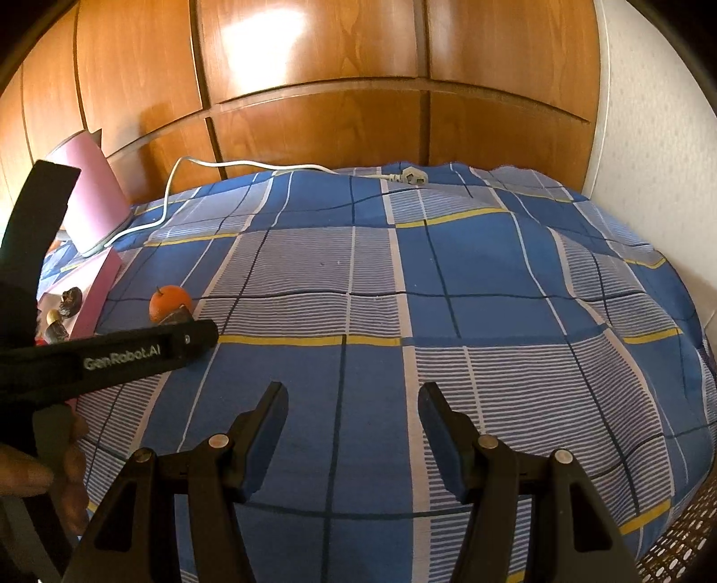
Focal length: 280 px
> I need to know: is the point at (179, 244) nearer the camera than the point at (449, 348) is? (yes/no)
No
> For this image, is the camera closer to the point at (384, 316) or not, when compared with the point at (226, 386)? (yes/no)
No
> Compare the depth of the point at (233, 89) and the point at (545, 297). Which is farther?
point at (233, 89)
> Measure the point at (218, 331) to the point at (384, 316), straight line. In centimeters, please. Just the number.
12.5
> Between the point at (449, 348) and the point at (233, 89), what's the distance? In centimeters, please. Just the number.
52.6
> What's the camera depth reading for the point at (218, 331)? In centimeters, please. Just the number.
19.4
